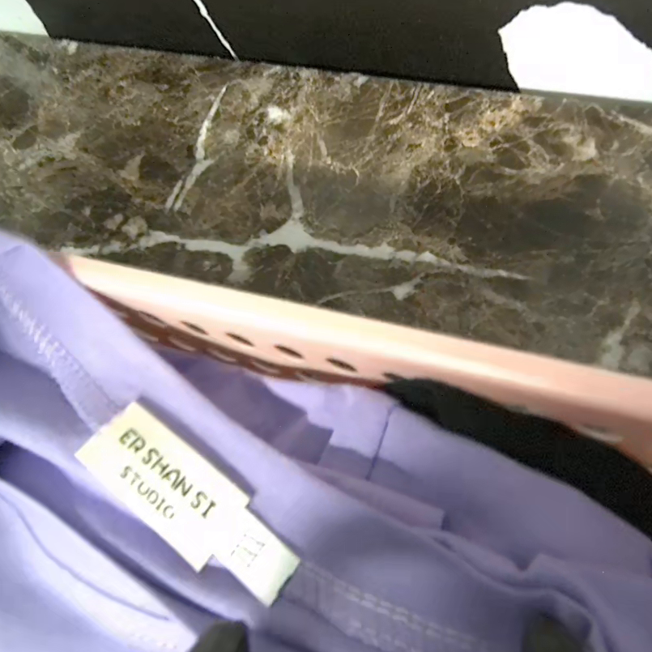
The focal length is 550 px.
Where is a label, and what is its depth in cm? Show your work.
Position in the image: (163, 483)
Endpoints: (103, 426), (282, 586)
Size in pixels = sqrt((282 - 103)^2 + (586 - 426)^2) = 240 px
Physical size: about 5.2 cm
Distance = focal length * physical size / size in pixels = 550 * 5.2 / 240 = 11.9 cm
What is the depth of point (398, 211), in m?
0.229
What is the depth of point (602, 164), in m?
0.213
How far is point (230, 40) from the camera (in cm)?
29.6
